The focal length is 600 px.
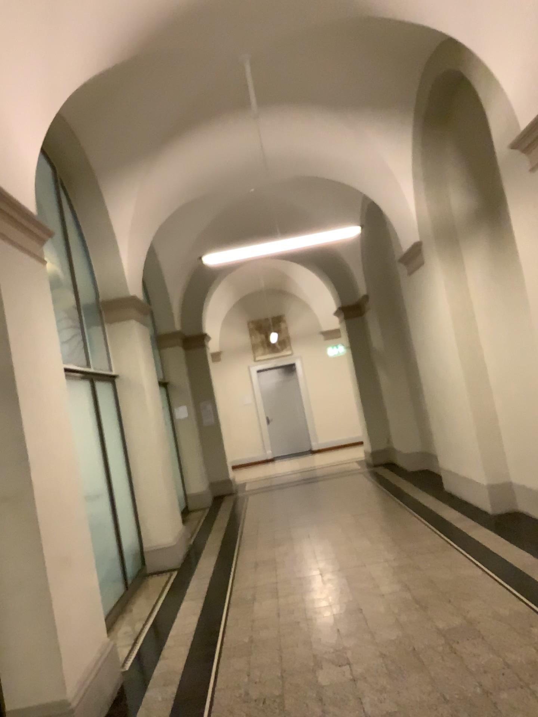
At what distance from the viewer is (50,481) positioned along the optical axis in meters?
3.40

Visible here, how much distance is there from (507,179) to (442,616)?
3.12 metres

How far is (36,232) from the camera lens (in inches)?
144

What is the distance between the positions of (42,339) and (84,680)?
74.7 inches

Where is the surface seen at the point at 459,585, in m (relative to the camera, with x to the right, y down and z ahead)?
(1.38, 1.69, 4.32)

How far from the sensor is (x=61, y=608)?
10.5ft

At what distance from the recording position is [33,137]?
3.79 m

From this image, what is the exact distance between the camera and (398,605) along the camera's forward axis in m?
4.18

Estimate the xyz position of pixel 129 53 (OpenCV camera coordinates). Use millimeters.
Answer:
(-1144, -2454, 4957)

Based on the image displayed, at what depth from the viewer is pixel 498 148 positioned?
445 cm

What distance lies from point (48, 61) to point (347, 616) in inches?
164

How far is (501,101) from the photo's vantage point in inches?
167

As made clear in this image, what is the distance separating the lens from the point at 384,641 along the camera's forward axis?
3.68 metres

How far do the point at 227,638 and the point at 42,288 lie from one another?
2.66 m

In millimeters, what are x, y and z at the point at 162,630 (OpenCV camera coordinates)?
(-792, 2105, 4527)

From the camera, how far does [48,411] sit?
3.44m
